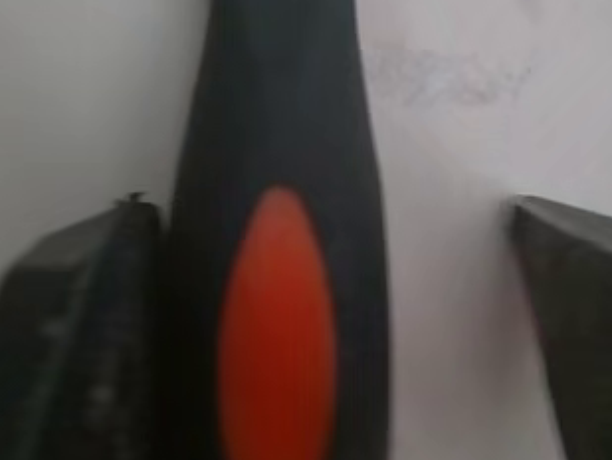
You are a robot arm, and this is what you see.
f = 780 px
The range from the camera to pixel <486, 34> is 98 mm.
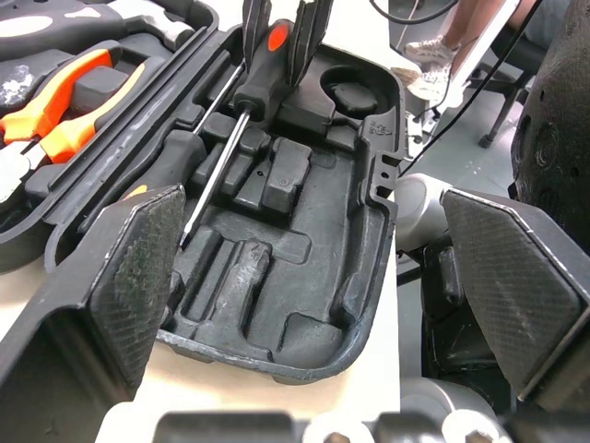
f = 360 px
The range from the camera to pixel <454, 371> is 300 mm.
